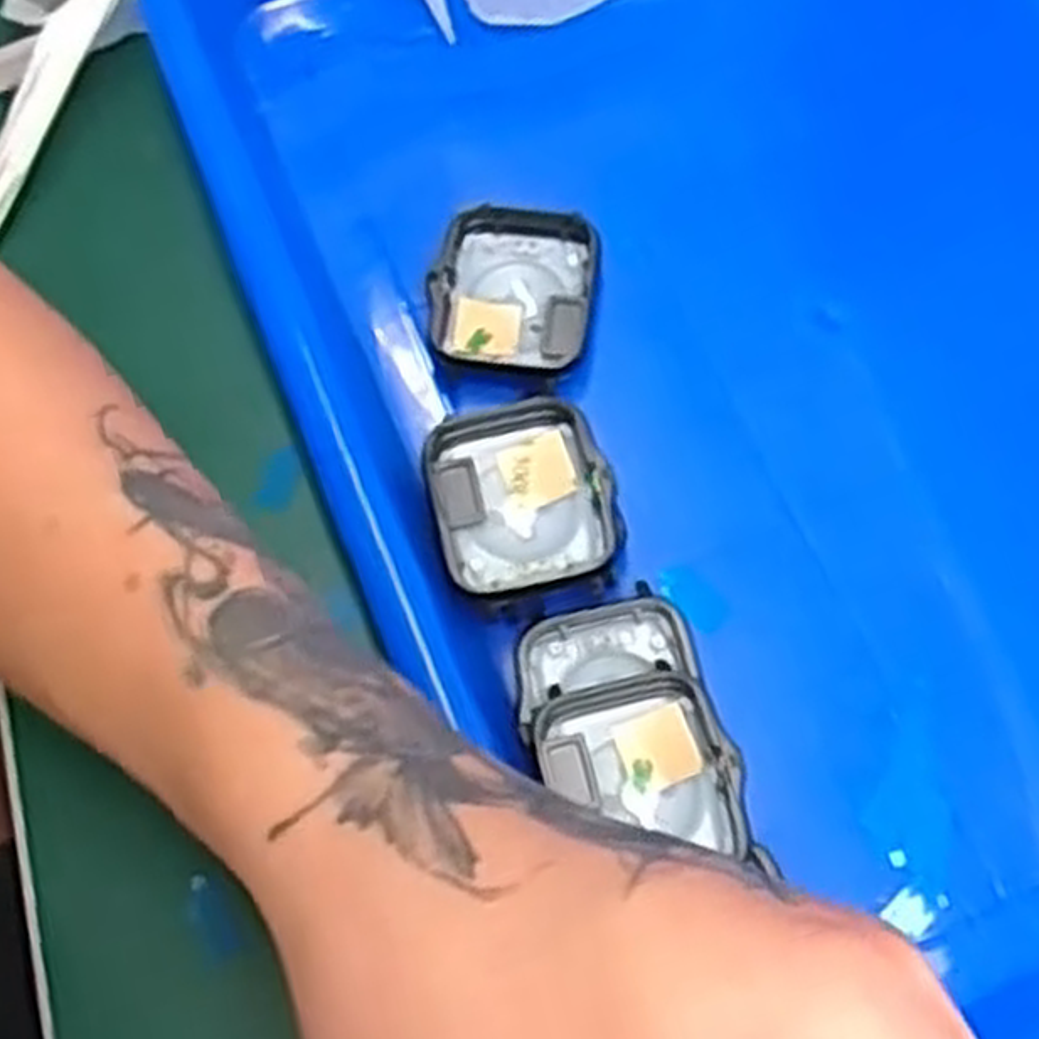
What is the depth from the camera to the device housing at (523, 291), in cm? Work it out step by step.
Edges: (427, 289), (597, 289)
Actual size across the view ~ 4.1 cm
Size in pixels = 597 - 427 = 170 px
Focal length ~ 1340 px
Distance from the camera = focal length * actual size / size in pixels = 1340 * 4.1 / 170 = 32.3 cm
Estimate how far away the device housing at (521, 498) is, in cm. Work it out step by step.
Edges: (501, 407), (545, 588)
Actual size across the view ~ 4.1 cm
Size in pixels = sqrt((545 - 501)**2 + (588 - 407)**2) = 186 px
Distance from the camera = focal length * actual size / size in pixels = 1340 * 4.1 / 186 = 29.5 cm
